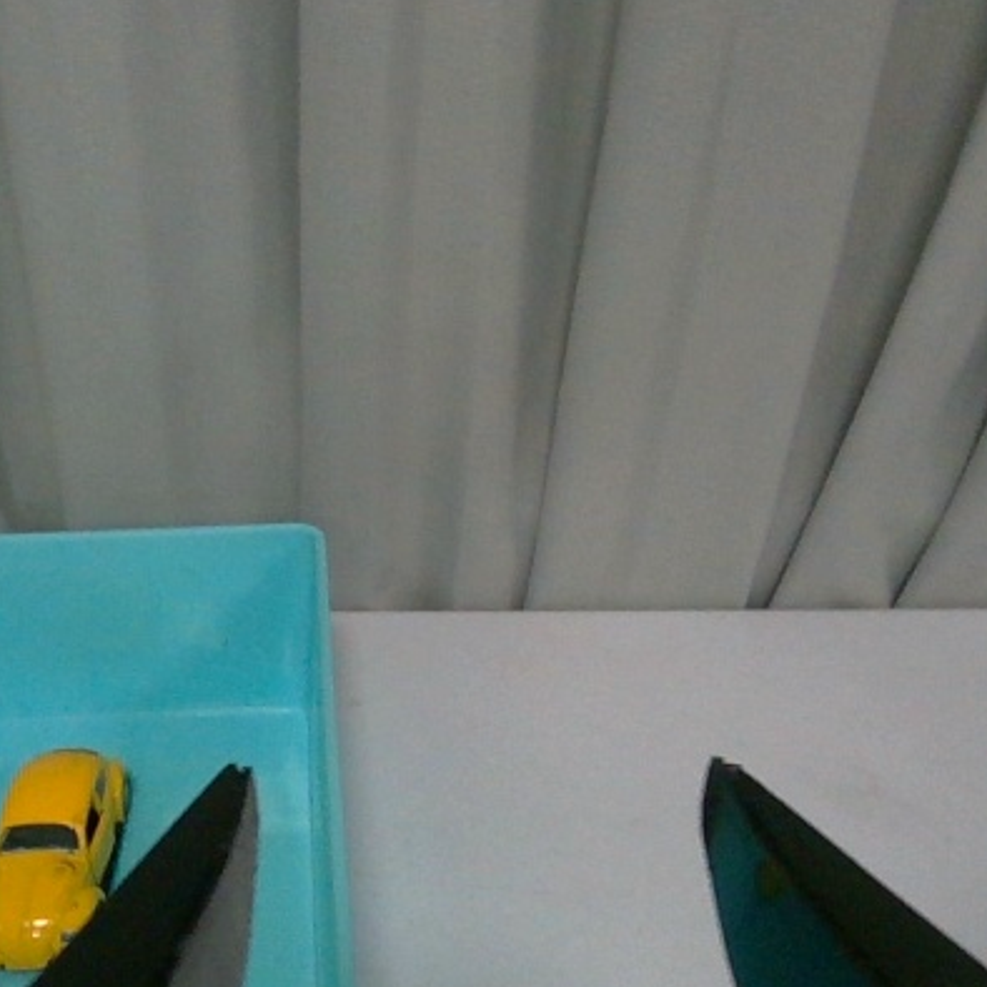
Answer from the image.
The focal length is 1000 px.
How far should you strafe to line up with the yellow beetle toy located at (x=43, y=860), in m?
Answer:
0.130 m left, approximately.
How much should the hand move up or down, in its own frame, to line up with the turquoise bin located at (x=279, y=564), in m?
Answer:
The up/down offset of the turquoise bin located at (x=279, y=564) from the tool axis, in the gripper's frame, is 0.163 m down.
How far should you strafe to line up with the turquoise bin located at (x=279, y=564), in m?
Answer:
0.051 m left, approximately.
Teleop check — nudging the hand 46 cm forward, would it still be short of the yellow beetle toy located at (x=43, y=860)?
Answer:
no
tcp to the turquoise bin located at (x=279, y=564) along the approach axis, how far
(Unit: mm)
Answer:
The turquoise bin located at (x=279, y=564) is 320 mm ahead.
